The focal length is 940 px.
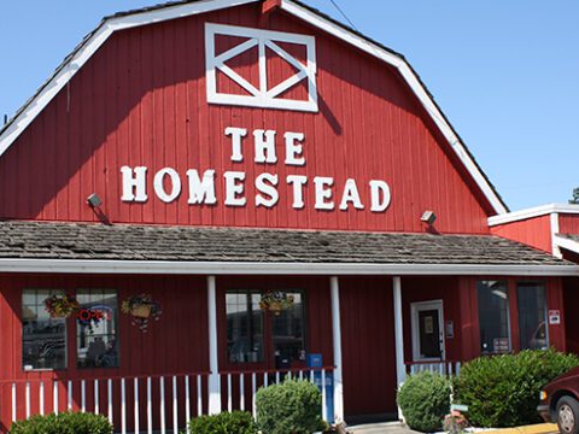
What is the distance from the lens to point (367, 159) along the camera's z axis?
20889 millimetres

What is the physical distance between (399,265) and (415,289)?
2.44 meters

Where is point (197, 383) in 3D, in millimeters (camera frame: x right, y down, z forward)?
(-1699, 3076, 17356)

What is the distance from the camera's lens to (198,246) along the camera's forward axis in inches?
675

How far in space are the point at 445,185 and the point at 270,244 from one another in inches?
217

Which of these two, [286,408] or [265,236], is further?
[265,236]

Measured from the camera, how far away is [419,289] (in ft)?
66.8

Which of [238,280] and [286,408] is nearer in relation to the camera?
[286,408]

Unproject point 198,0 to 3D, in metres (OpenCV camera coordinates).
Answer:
(-1.85, -4.39, 19.12)

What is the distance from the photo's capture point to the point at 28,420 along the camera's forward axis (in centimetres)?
1458

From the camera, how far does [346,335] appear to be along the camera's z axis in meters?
20.1

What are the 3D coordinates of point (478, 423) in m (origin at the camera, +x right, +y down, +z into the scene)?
(3.43, 3.76, 17.27)

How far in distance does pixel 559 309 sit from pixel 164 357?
27.9ft

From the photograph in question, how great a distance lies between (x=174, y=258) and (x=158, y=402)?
10.6ft

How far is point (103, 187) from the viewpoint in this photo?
58.6 ft

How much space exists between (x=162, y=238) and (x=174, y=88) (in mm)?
3349

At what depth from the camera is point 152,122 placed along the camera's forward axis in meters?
18.6

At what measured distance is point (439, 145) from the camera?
71.8 feet

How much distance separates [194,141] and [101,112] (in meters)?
1.97

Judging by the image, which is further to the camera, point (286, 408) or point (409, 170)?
point (409, 170)

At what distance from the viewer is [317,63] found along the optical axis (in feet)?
67.6
